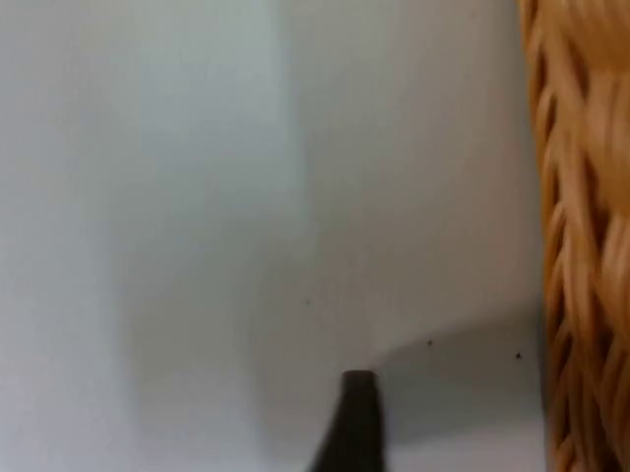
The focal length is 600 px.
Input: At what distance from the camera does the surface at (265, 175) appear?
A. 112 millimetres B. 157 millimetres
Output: A.
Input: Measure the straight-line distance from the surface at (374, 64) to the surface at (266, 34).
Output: 21 millimetres.
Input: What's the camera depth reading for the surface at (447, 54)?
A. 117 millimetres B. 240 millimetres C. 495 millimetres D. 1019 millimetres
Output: A.
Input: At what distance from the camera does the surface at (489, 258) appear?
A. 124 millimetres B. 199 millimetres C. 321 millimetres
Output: A.
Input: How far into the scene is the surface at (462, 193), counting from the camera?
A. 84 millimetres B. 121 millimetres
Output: B.
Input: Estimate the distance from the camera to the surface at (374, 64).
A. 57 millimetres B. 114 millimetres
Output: B.
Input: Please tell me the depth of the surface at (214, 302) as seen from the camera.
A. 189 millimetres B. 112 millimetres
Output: B.
